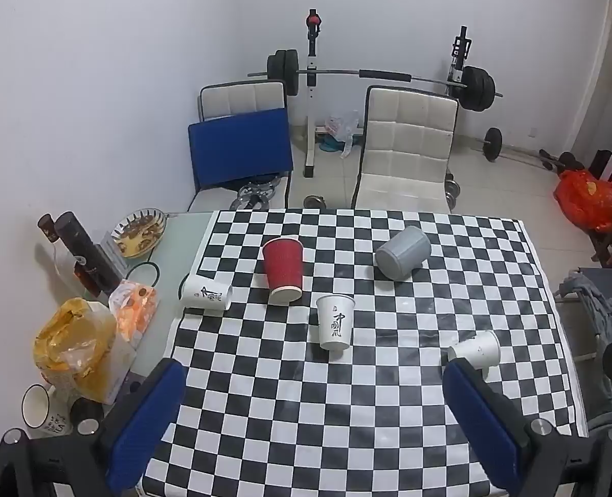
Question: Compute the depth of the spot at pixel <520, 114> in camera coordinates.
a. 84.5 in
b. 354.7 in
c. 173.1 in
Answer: a. 84.5 in

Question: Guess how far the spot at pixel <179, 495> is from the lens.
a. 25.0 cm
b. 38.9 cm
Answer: b. 38.9 cm

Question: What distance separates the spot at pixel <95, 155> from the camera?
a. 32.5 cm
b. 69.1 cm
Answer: b. 69.1 cm

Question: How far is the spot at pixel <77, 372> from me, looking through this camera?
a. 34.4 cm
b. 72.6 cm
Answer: a. 34.4 cm

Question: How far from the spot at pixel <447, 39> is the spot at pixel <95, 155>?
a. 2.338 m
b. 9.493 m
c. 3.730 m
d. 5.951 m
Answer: a. 2.338 m

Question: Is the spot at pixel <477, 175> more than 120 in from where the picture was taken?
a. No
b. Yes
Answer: a. No

